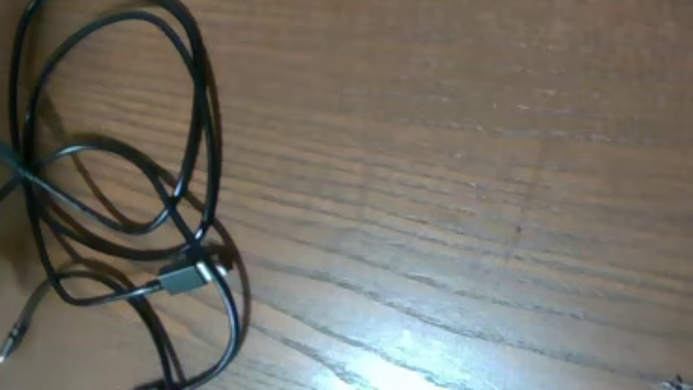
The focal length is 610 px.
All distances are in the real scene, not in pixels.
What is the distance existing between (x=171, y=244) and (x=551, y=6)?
21.1 cm

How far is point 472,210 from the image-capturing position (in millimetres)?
251

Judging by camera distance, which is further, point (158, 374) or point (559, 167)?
point (158, 374)

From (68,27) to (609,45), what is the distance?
0.269 metres

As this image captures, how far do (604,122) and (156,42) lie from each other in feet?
0.695

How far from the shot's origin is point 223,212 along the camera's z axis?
0.302 meters

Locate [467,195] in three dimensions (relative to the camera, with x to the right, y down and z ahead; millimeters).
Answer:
(49, 1, 251)

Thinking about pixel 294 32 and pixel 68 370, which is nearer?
pixel 294 32

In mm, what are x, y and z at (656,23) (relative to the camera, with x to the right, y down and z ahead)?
(108, -60, 218)

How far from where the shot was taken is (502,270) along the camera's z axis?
0.248 meters

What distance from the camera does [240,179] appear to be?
0.969ft

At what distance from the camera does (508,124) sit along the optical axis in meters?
0.242

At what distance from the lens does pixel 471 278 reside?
0.253 metres

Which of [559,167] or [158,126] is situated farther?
[158,126]

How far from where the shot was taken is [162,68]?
30.8 cm

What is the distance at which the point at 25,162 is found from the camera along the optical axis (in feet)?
1.160

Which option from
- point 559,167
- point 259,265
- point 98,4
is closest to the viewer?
point 559,167

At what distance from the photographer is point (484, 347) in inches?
9.99

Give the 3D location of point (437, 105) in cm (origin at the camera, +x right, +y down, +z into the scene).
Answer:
(3.7, -3.6, 25.3)

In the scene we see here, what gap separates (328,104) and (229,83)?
53 millimetres

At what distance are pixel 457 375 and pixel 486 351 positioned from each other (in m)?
0.017

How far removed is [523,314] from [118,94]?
0.751ft

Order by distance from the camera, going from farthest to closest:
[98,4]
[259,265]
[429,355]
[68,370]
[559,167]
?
1. [68,370]
2. [98,4]
3. [259,265]
4. [429,355]
5. [559,167]
